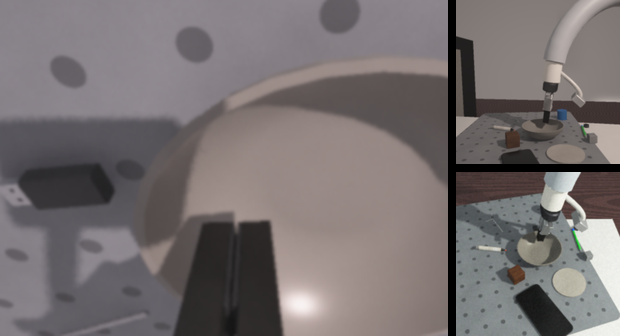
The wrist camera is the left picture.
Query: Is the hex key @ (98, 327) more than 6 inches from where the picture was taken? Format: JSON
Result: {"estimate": true}
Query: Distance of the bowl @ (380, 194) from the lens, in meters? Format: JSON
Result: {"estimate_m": 0.141}
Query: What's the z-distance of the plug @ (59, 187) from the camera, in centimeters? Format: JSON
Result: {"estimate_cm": 15.2}
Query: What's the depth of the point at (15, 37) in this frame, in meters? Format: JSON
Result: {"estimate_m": 0.122}
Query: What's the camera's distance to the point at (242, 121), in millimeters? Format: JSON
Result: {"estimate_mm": 115}
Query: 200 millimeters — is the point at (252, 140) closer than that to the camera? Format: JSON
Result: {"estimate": true}
